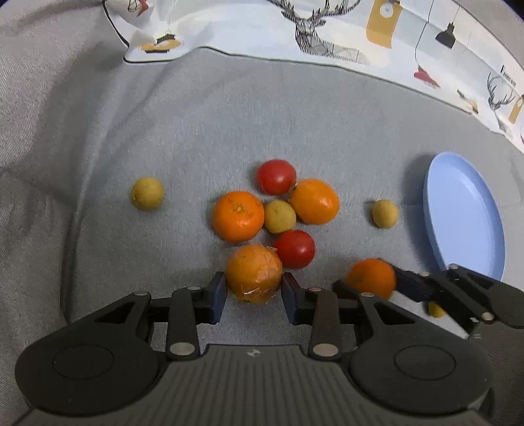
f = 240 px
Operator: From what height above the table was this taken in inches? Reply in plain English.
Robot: It's 7.5 inches up.
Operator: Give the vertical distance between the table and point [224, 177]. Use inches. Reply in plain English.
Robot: Its height is 0.0 inches.
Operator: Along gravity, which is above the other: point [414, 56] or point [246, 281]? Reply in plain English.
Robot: Point [246, 281] is higher.
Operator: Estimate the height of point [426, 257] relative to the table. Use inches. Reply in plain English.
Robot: It's 0.0 inches up.
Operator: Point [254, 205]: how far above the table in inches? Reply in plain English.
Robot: Its height is 1.0 inches.
